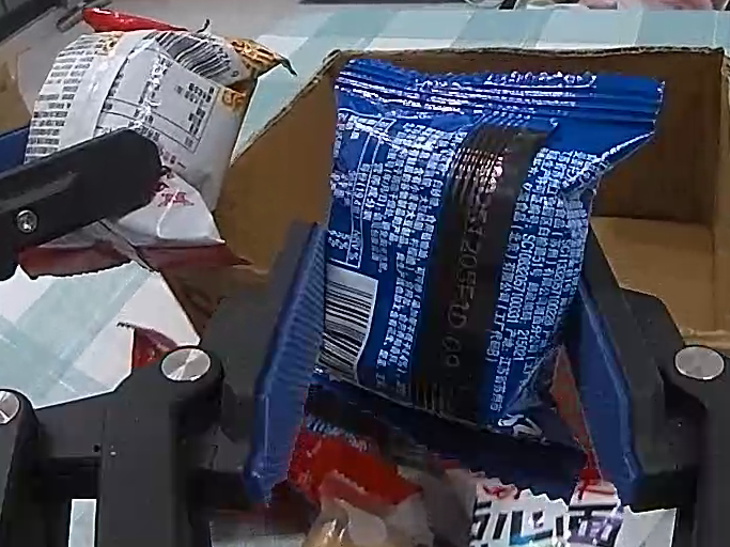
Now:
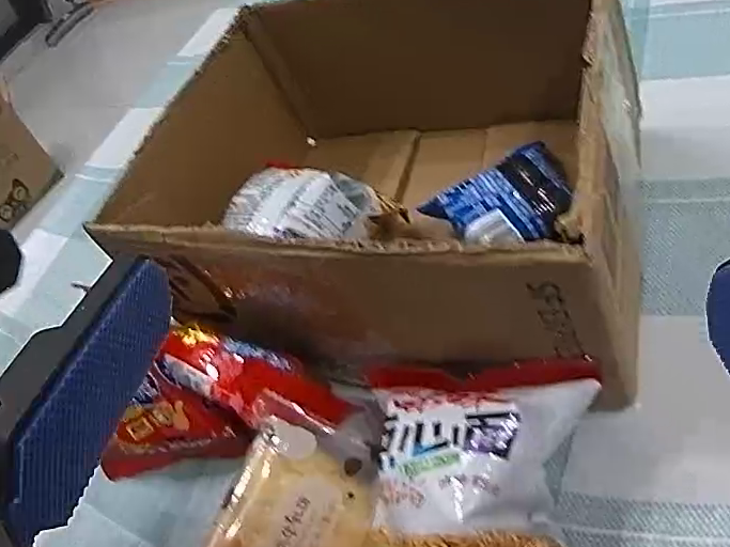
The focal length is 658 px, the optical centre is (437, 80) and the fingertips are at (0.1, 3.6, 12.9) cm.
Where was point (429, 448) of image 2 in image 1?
[529, 537]
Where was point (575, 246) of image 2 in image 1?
out of view
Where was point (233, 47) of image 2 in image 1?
[320, 89]
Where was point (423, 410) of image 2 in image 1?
[520, 498]
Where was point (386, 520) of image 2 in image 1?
out of view
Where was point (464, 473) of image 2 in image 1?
out of view
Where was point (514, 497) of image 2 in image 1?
out of view
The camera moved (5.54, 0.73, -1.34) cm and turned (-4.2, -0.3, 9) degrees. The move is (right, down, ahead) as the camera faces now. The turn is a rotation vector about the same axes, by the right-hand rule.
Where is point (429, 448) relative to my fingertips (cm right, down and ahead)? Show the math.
Match in image 1: (529, 537)
Lens distortion: too large to triangulate
Estimated depth ≈ 19.4 cm
Right of the camera ≈ -0.3 cm
Down from the camera ≈ 12.2 cm
Offset = (right, down, depth) - fingertips = (-0.3, 12.2, 19.4) - (0.1, 3.6, 12.9) = (-0.4, 8.6, 6.5) cm
Would closing now pinch that exact spot? no
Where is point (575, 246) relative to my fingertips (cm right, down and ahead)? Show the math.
Match in image 1: out of view, so can't triangulate
Estimated depth ≈ 17.3 cm
Right of the camera ≈ 3.8 cm
Down from the camera ≈ 4.5 cm
Offset = (right, down, depth) - fingertips = (3.8, 4.5, 17.3) - (0.1, 3.6, 12.9) = (3.7, 0.9, 4.4) cm
Would closing now pinch that exact spot? no
